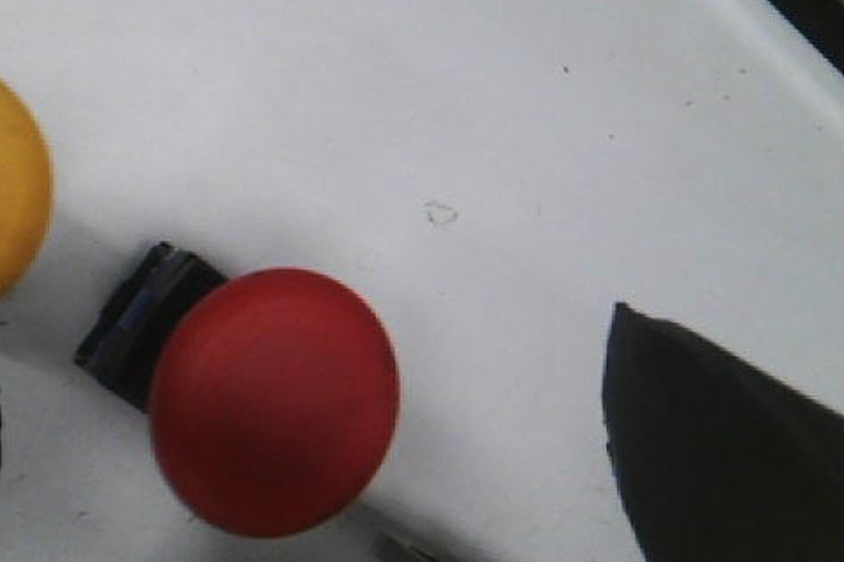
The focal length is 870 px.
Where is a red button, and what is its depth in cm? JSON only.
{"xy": [273, 398], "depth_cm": 12.7}
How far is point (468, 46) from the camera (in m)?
0.230
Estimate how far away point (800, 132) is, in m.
0.272
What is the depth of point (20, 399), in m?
0.185
